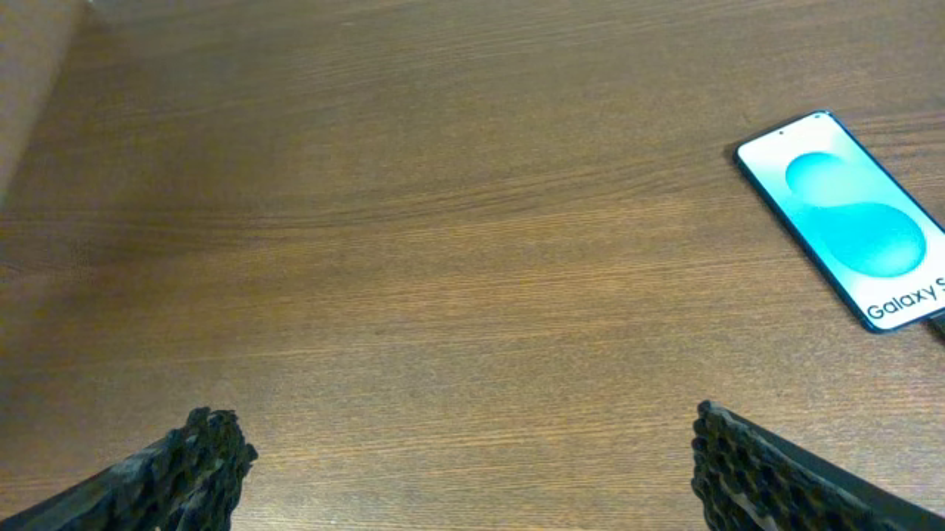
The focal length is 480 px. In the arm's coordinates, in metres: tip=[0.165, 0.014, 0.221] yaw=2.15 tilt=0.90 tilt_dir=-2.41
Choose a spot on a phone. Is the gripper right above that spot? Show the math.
Phone: at (871, 238)
Spot straight below the gripper: (541, 469)
Offset right in the picture ≈ 0.225 m
Offset up in the picture ≈ 0.140 m
Picture right, in the arm's axes = (cos(yaw), sin(yaw)) = (cos(2.15), sin(2.15)) = (-0.547, 0.837)
Picture up, in the arm's axes = (-sin(yaw), cos(yaw)) = (-0.837, -0.547)
Move = offset right × picture right + offset up × picture up = 0.225 × (-0.547, 0.837) + 0.140 × (-0.837, -0.547) = (-0.240, 0.112) m
Goal = tip + move = (0.165, 0.014) + (-0.240, 0.112) = (-0.075, 0.126) m
Distance to move = √((-0.240)² + 0.112²) = 0.265 m
Lined up (within 0.02 m)? 0.265 ≥ 0.02, so no
